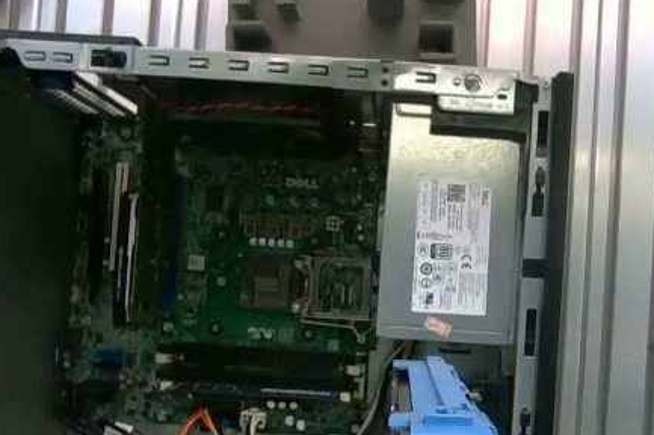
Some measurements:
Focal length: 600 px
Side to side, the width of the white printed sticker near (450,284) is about 4 centimeters.
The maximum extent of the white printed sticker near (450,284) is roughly 8 centimeters.
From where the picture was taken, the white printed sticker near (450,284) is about 34 centimeters away.
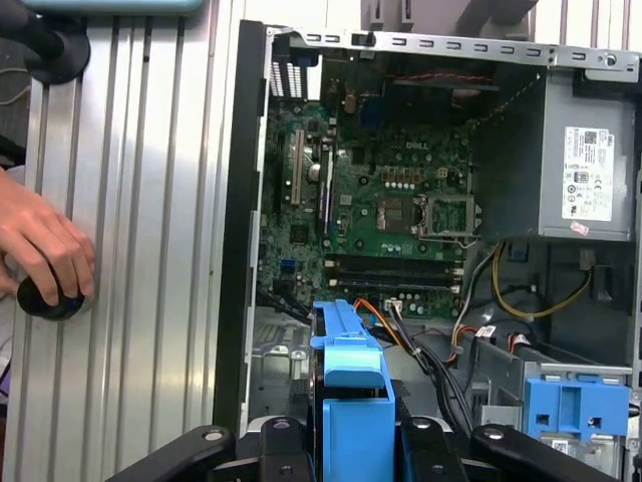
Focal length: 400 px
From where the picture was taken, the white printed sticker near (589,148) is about 33 centimeters away.
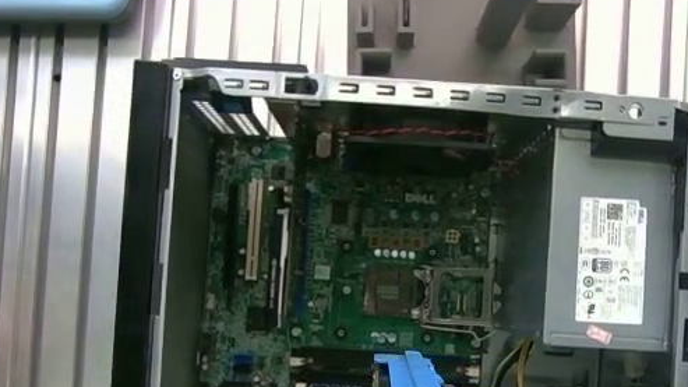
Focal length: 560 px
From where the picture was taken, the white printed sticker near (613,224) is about 34 centimeters away.
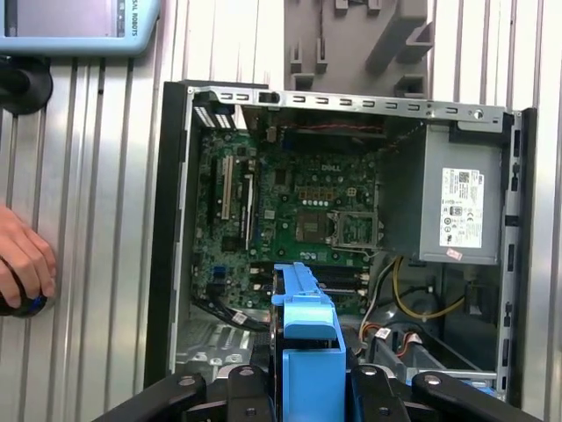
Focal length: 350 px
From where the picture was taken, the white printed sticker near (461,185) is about 34 centimeters away.
